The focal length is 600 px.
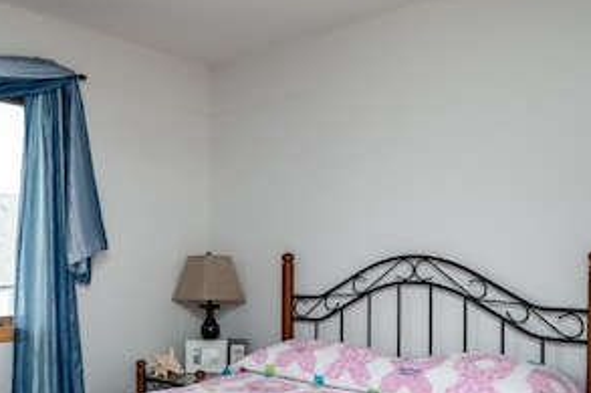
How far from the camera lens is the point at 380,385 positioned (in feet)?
8.77

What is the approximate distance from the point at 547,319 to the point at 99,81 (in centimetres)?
267

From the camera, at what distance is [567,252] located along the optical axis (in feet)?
9.03

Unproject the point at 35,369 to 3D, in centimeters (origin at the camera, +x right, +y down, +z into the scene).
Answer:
(-134, 89, 287)

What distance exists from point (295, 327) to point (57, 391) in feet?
4.64

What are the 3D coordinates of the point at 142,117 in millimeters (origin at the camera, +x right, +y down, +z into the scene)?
(-968, -479, 3757)

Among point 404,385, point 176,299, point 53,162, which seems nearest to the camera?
point 404,385

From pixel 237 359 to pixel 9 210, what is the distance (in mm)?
1542

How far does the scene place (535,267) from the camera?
282 centimetres

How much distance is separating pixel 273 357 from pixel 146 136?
1.63m

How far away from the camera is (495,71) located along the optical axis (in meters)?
3.06

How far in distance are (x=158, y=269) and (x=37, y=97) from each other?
126 centimetres

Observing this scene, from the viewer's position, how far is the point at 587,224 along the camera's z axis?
2.72 m

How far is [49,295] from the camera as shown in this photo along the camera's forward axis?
2.98 metres

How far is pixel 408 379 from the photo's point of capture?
2.61 meters

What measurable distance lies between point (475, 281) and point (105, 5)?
2.31 meters

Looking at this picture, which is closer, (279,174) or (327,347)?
(327,347)

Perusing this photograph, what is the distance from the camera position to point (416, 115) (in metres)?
3.27

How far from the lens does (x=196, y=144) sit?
13.5 feet

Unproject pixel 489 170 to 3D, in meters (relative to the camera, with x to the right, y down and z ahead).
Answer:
(0.89, -0.10, 3.01)

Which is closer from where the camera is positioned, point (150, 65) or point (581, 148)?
point (581, 148)

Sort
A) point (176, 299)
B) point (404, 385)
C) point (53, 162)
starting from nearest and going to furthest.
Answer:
point (404, 385) → point (53, 162) → point (176, 299)

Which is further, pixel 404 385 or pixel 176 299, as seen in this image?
pixel 176 299
